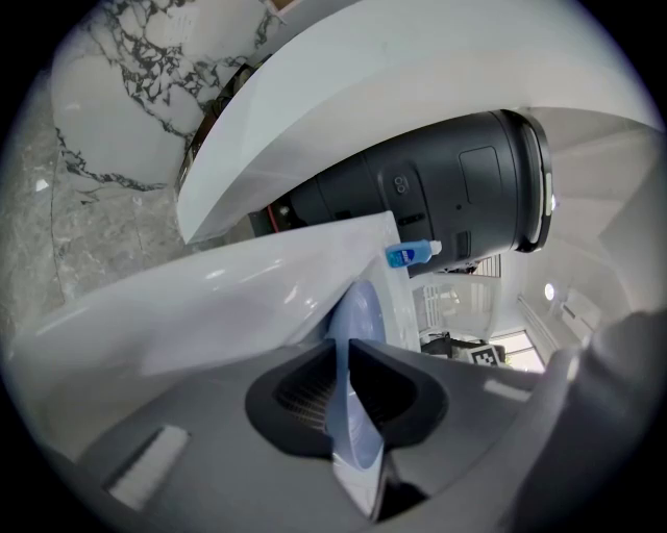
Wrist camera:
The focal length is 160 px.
What's the z-distance of the spot at (x=248, y=137) from the camera? No need to be exact. Don't use digits.
twenty-three centimetres
Compute the norm of the vector from the spot at (x=248, y=137) to the spot at (x=419, y=182). No need to be exact. Don't use digits.
forty-five centimetres
What is the distance between the camera and the spot at (x=246, y=169)? No need to be exact. Don't use digits.
twenty-seven centimetres
From where the camera stands, is the spot at (x=339, y=201) or the spot at (x=419, y=182) closer?
the spot at (x=419, y=182)
How far is the spot at (x=433, y=239) from the spot at (x=339, y=201)? No need to be exact. Don't use digits.
thirty-four centimetres
depth of the spot at (x=238, y=206)
No need to be exact. Don't use digits.
forty-four centimetres
So how far away from us is the spot at (x=396, y=247) in this picture? No need to be exact. Don't use digits.
thirty-one centimetres
70 centimetres: is the spot at (x=433, y=239) farther than that from the camera? Return a boolean.
false
